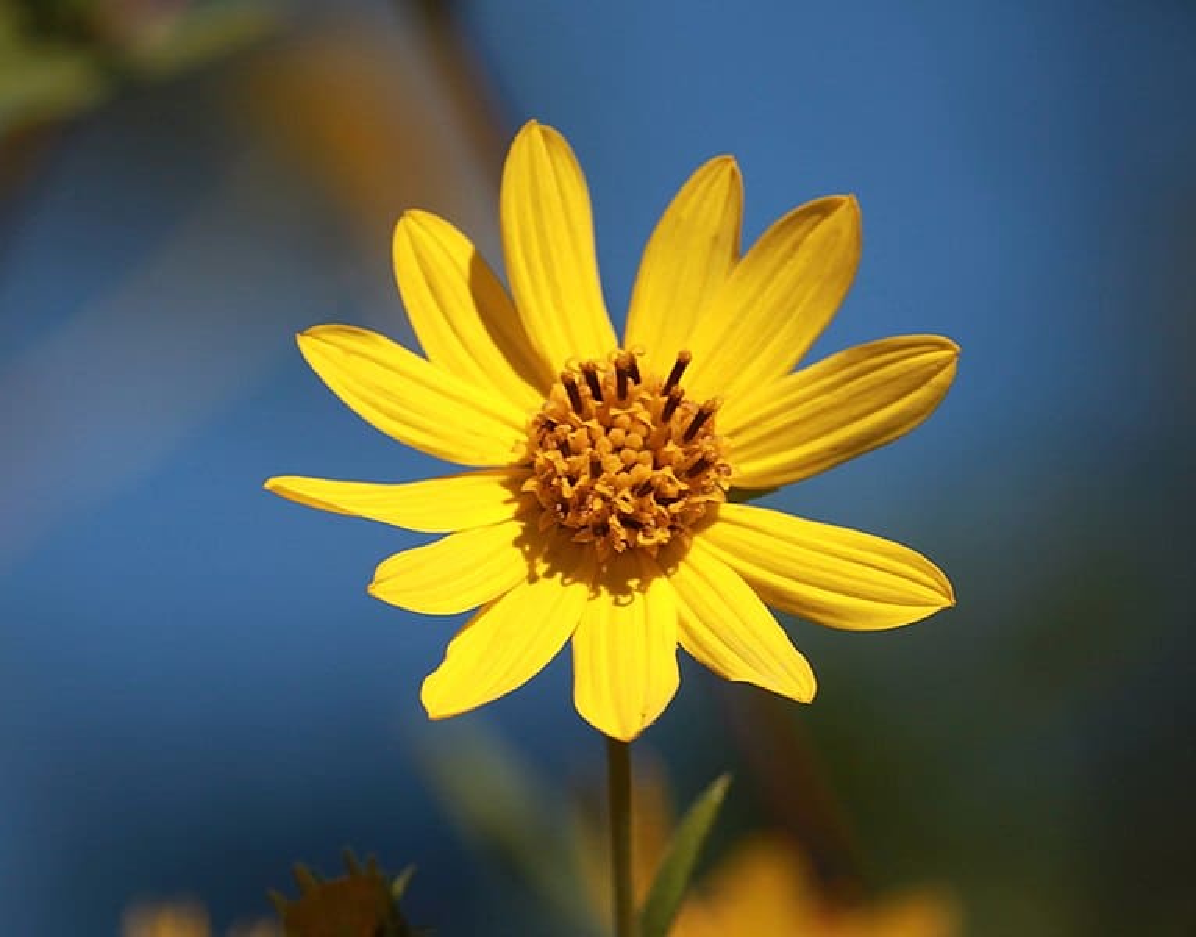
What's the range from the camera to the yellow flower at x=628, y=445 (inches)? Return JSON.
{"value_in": 7.2}
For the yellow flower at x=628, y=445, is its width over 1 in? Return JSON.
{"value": true}
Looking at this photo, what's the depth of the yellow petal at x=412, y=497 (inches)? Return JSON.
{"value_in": 6.7}
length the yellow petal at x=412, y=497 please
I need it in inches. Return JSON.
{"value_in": 0.7}
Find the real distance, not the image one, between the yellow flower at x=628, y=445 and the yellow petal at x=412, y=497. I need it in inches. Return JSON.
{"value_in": 0.8}
